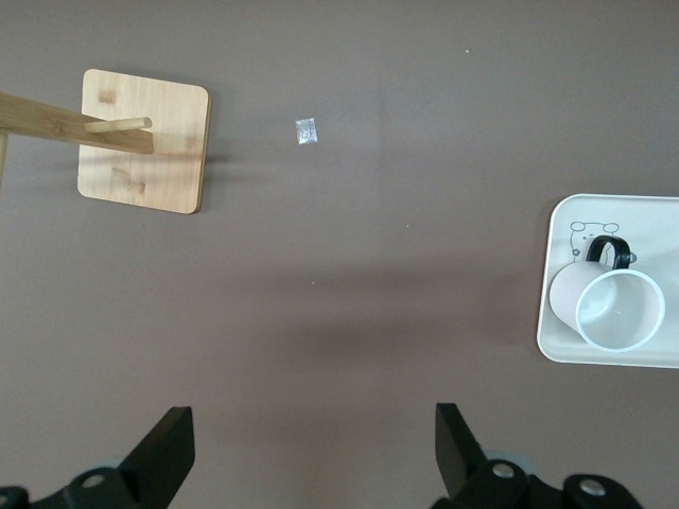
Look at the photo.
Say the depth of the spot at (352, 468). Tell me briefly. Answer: Somewhere near 587 millimeters.
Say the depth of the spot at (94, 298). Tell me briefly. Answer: Somewhere near 568 millimeters.
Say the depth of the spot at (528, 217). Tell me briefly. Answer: Somewhere near 518 millimeters.
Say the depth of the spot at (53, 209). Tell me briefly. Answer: Somewhere near 550 millimeters.
